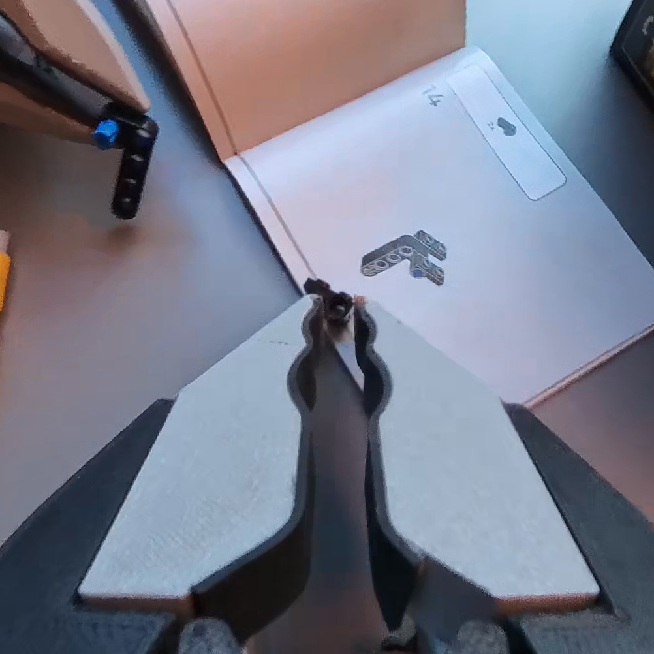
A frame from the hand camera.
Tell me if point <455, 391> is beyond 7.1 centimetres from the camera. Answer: Yes.
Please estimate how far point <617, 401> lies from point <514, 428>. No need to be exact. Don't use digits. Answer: Nine centimetres.
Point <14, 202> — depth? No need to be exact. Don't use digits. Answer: Eighteen centimetres.
